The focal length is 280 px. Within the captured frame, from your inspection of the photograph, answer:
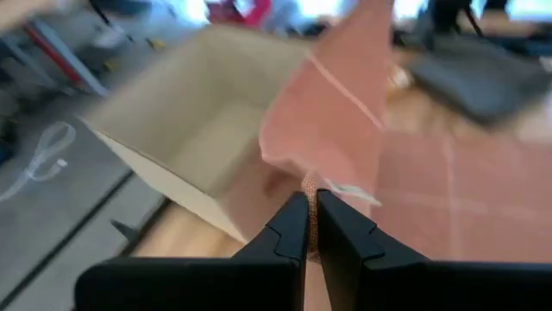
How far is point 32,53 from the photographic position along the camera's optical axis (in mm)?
2583

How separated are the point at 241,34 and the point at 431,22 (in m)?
0.450

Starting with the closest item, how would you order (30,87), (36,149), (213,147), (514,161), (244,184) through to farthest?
(244,184)
(514,161)
(213,147)
(36,149)
(30,87)

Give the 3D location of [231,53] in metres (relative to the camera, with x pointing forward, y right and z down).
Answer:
(0.561, -0.094, -0.210)

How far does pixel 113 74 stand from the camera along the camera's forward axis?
2.659 meters

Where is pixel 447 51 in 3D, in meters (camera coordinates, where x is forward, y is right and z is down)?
(0.637, 0.389, -0.244)

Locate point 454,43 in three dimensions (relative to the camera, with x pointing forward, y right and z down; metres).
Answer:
(0.628, 0.399, -0.258)

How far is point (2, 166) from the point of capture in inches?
78.33

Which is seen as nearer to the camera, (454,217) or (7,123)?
(454,217)

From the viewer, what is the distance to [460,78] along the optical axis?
22.70 inches

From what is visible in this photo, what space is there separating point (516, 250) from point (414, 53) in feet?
1.620

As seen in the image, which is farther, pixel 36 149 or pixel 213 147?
pixel 36 149

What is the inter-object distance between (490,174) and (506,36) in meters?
0.384

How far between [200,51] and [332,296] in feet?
1.881

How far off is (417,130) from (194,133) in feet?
1.542

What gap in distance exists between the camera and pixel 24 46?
2528 mm

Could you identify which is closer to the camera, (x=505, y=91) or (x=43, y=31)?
(x=505, y=91)

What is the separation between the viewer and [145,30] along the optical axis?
10.460ft

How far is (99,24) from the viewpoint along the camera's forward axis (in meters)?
3.226

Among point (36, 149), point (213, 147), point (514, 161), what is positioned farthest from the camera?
point (36, 149)

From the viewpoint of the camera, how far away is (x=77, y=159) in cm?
186.9

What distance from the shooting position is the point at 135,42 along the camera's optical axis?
301.9cm

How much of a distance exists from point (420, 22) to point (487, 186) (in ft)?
1.428
